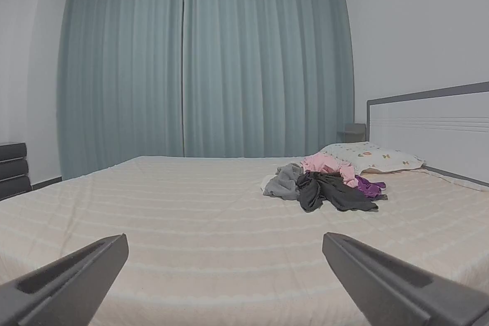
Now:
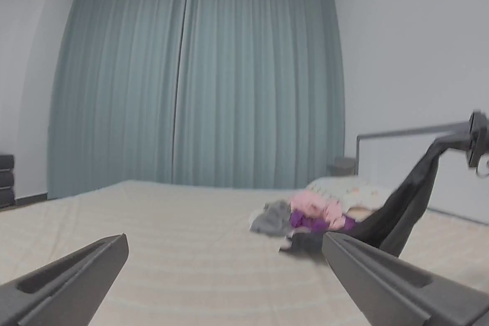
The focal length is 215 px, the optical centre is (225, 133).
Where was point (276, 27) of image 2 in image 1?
out of view
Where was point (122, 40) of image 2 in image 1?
[123, 19]
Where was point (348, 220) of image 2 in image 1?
[362, 181]
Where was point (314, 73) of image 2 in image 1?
[320, 39]
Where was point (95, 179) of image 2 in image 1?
[108, 159]
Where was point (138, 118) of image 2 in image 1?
[145, 95]
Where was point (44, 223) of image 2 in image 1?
[59, 201]
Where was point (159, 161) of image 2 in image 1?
[169, 135]
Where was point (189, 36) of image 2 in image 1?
[190, 9]
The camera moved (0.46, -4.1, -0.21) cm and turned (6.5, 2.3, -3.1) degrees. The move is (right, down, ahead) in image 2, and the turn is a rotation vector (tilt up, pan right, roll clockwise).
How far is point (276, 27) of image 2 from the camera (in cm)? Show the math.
In image 1: out of view, so can't triangulate
Depth ≈ 208.0 cm
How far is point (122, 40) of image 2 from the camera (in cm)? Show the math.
In image 1: (123, 19)
Lens distortion: too large to triangulate
Depth ≈ 215.9 cm
